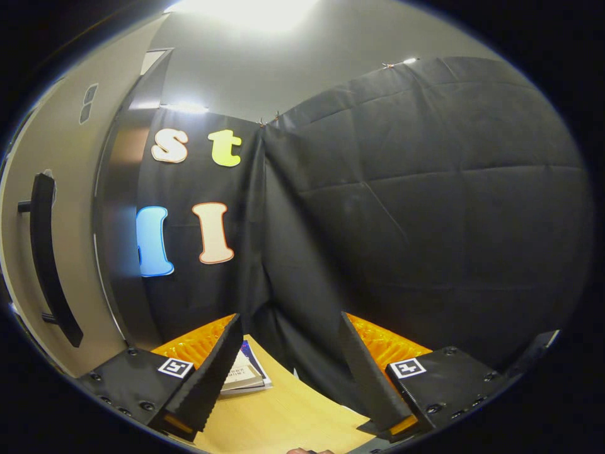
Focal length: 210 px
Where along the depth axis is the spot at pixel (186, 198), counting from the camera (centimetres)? 81.7 cm
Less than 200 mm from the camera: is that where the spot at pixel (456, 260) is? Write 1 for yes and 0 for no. 0
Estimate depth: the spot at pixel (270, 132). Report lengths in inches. 43.1 in
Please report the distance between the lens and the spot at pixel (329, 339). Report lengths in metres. 0.746 m
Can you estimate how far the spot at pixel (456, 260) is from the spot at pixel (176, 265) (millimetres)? 1023 mm
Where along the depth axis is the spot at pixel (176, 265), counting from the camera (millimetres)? 732 mm
